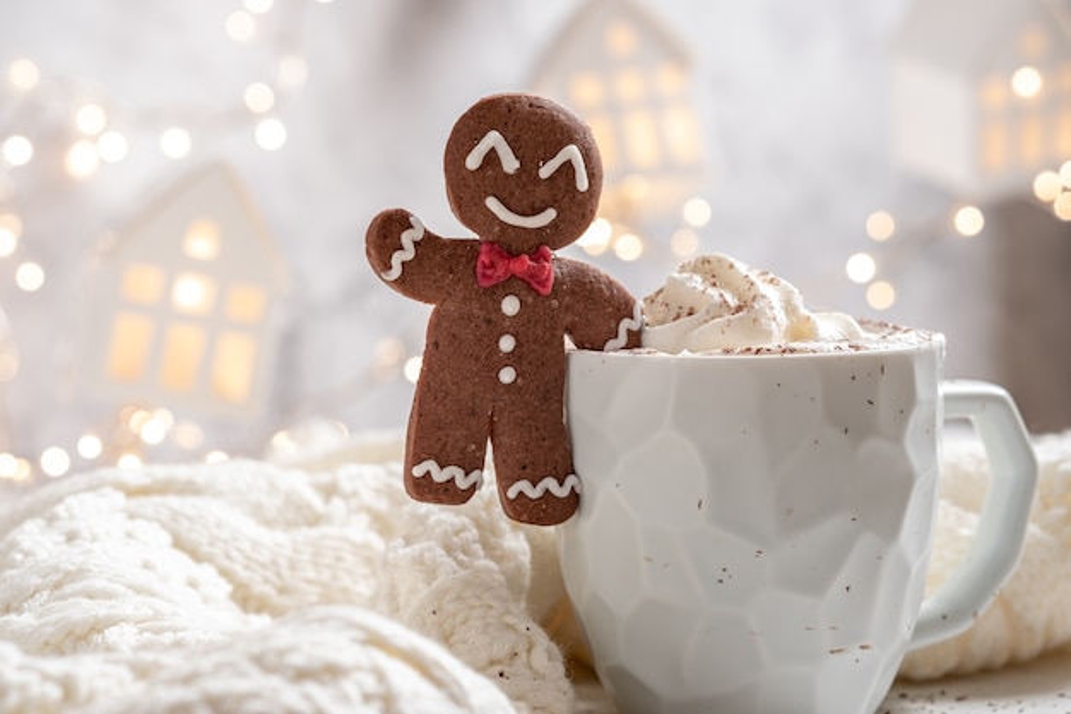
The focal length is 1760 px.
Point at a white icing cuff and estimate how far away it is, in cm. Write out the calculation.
Location: (544, 487)
Edge pixels: (507, 492), (579, 483)
Apparent size = √((579 - 507)² + (492 - 483)²) = 73 px
Physical size ≈ 1.6 cm
Distance = focal length × physical size / apparent size = 1760 × 1.6 / 73 = 38.6 cm
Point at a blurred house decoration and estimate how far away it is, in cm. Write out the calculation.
Location: (190, 309)
Edge pixels: (166, 408), (218, 165)
Apparent size = √((218 - 166)² + (408 - 165)²) = 249 px
Physical size ≈ 10.1 cm
Distance = focal length × physical size / apparent size = 1760 × 10.1 / 249 = 71.4 cm
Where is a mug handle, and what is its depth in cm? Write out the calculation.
Location: (994, 511)
Edge pixels: (957, 634), (1005, 391)
Apparent size = √((1005 - 957)² + (634 - 391)²) = 248 px
Physical size ≈ 5.9 cm
Distance = focal length × physical size / apparent size = 1760 × 5.9 / 248 = 41.9 cm
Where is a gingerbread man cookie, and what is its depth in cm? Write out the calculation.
Location: (503, 307)
Edge pixels: (503, 509), (517, 95)
Apparent size = √((517 - 503)² + (509 - 95)²) = 414 px
Physical size ≈ 9.2 cm
Distance = focal length × physical size / apparent size = 1760 × 9.2 / 414 = 39.1 cm
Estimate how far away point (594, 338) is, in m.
0.40
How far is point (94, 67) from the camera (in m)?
0.84
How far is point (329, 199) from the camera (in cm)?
89.3
